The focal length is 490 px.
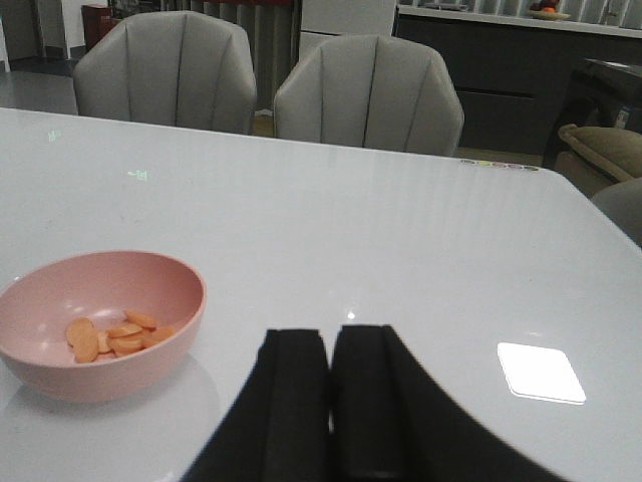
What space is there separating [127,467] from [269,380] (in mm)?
241

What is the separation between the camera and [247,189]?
2.251 ft

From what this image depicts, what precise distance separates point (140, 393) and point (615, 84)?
76.21 inches

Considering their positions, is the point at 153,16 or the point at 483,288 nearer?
the point at 483,288

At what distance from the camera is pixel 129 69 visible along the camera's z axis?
4.437 feet

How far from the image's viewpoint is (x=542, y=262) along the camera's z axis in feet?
1.864

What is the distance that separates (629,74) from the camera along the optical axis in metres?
1.690

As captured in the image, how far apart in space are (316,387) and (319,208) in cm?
55.5

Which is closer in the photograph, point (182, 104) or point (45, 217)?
point (45, 217)

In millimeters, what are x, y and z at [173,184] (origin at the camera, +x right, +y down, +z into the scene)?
(-199, -62, 678)

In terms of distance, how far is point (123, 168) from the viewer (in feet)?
2.349

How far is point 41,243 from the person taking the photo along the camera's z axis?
50.5 centimetres

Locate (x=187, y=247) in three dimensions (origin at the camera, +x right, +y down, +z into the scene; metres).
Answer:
(-0.139, 0.019, 0.525)

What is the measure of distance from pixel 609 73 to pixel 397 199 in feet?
5.128

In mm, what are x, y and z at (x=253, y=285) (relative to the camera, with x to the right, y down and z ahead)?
(-62, 53, 469)

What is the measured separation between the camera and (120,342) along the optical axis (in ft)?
1.172

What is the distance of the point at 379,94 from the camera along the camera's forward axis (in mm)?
1313

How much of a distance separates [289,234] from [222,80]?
2.878ft

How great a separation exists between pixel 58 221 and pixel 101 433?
317 millimetres

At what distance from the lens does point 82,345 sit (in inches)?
14.07

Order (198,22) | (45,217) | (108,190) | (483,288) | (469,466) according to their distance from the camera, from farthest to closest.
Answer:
(198,22)
(108,190)
(45,217)
(483,288)
(469,466)

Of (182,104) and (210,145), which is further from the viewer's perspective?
(182,104)

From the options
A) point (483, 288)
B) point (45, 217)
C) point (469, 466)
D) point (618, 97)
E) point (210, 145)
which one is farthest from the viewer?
point (618, 97)
